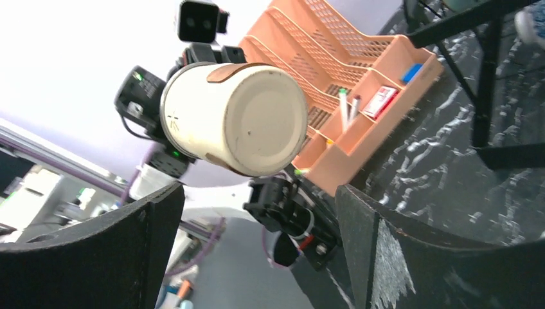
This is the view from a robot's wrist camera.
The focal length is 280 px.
Along the viewing direction, how far away is point <315, 256>, in metres? Digits only.
0.504
Along the viewing direction, how far away is point <40, 87>, in metres? Digits only.
0.605
Along the viewing direction, how far away is point <4, 91>, in metres? Digits only.
0.589
Along the viewing direction, how far away is point <116, 203>, in metres? Digits only.
0.729
Along the viewing direction, how far away is point <139, 122>, in metres? Digits only.
0.346
Along the viewing direction, how far away is point <61, 40>, in metres? Digits only.
0.585
How much distance separates the camera from point <124, 180>, in metres? Digits only.
0.728
Using depth, how far is point <40, 87> from point <116, 203>, in metres? Digits only.
0.317
